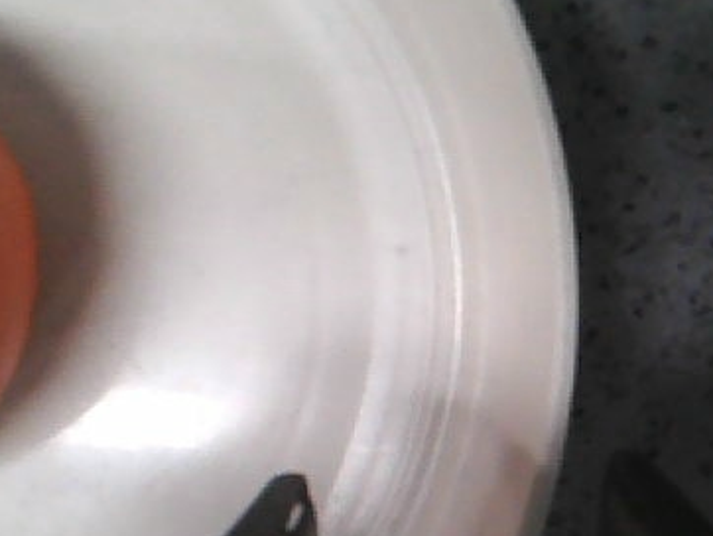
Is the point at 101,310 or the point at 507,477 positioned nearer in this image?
the point at 507,477

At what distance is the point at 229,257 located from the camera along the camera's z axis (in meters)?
0.16

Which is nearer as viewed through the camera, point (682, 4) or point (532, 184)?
point (532, 184)

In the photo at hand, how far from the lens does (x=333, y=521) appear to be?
15.7 cm

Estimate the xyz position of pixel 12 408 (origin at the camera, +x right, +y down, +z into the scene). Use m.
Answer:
(-0.056, 0.023, 0.166)

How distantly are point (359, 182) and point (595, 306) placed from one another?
0.143 ft

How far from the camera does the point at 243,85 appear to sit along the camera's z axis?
0.16 m

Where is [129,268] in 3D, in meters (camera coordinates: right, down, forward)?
(-0.037, 0.000, 0.165)

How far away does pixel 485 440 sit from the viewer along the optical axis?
14.0cm

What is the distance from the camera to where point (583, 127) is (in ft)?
0.52

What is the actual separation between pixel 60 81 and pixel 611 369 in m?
0.10

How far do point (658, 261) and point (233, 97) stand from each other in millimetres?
75

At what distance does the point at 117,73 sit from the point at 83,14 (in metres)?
0.01

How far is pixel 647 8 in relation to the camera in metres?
0.16

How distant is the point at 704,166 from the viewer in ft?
0.51

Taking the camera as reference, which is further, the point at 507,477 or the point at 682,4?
the point at 682,4

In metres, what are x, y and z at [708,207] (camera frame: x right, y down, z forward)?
(0.057, -0.010, 0.154)

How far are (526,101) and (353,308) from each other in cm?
4.6

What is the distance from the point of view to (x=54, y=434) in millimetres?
164

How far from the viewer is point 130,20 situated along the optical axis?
0.17 meters

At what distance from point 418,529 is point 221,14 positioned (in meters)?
0.09
